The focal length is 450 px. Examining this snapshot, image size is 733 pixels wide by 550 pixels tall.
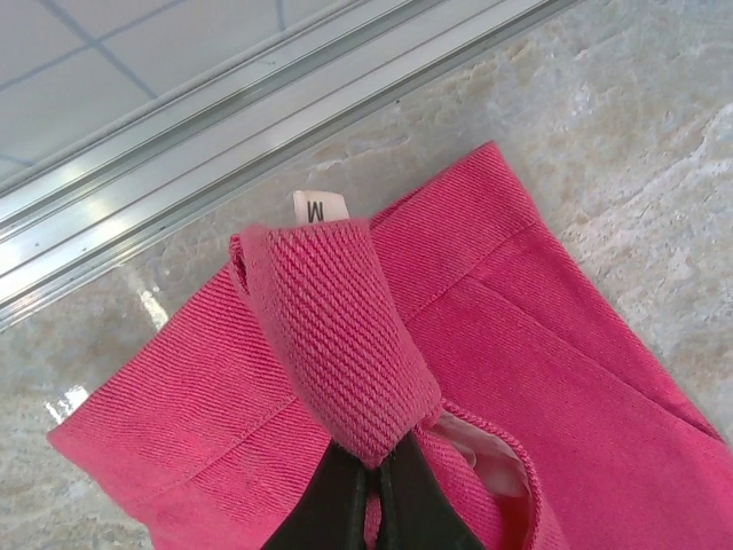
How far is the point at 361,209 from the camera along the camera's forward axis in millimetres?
195

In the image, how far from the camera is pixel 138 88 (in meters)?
0.196

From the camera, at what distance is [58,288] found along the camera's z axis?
0.185 metres

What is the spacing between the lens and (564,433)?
206 millimetres

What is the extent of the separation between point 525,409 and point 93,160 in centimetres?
23.2

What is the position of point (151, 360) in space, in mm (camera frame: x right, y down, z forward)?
(-81, 31, 169)

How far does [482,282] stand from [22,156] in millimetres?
210

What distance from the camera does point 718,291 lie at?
0.720ft

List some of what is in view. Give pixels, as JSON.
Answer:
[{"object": "white tag", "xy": [320, 209]}]

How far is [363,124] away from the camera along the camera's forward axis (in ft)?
0.630

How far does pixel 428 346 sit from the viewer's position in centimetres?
19.6

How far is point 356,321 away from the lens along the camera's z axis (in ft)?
0.263

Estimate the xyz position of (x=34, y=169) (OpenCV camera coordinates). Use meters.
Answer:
(-0.156, -0.052, 0.210)

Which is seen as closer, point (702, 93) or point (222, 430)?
point (222, 430)

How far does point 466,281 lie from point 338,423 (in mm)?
133

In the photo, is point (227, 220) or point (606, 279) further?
point (606, 279)

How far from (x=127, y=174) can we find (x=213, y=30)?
0.248ft
